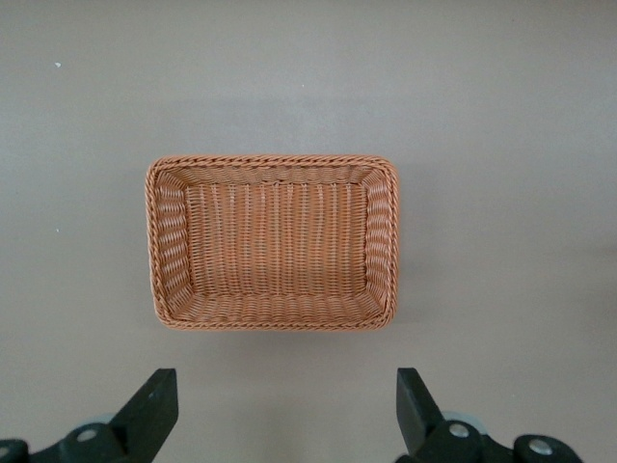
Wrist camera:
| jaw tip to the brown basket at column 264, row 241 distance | 42 centimetres. |
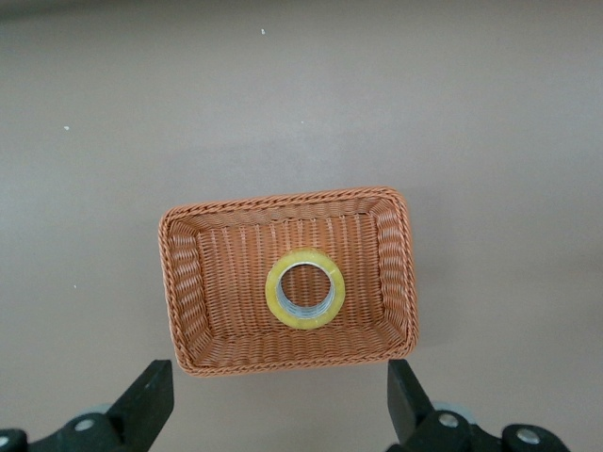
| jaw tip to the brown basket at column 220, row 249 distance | 42 centimetres. |
